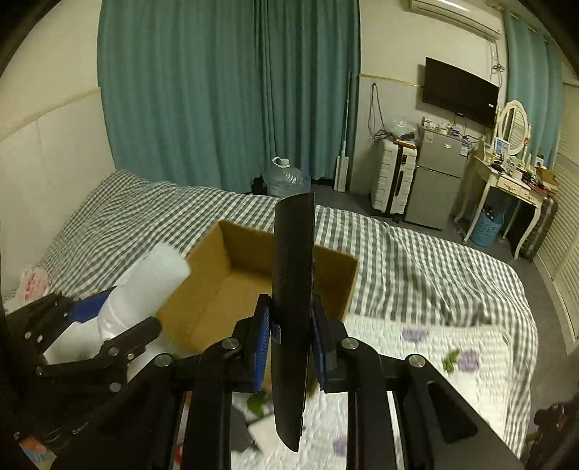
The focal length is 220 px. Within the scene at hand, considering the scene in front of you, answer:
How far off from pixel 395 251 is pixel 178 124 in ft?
4.48

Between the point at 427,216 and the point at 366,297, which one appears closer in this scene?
the point at 366,297

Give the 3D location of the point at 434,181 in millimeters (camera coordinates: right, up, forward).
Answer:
(1130, 476, 1423)

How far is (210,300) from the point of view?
35.9 centimetres

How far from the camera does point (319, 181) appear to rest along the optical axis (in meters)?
2.31

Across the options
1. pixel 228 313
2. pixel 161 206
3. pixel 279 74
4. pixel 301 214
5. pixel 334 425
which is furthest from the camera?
pixel 279 74

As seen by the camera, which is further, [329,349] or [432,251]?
[432,251]

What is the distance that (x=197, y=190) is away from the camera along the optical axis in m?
0.62

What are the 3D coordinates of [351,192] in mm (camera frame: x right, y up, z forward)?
(634, 508, 2169)

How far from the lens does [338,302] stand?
13.51 inches

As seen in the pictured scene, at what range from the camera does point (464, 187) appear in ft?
4.99

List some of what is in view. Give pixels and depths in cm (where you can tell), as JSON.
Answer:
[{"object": "grey checked sheet", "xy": [416, 260]}, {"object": "flat black panel", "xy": [292, 288], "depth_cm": 9.7}, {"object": "floral quilt", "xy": [467, 385]}, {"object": "water jug", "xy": [286, 177]}]

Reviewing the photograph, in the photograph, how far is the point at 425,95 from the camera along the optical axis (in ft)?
4.26

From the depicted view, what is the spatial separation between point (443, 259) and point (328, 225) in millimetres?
281

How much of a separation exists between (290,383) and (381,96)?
2100 mm

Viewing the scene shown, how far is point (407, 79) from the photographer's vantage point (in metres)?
1.31

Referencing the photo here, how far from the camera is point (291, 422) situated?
97mm

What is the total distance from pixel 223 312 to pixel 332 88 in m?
2.09
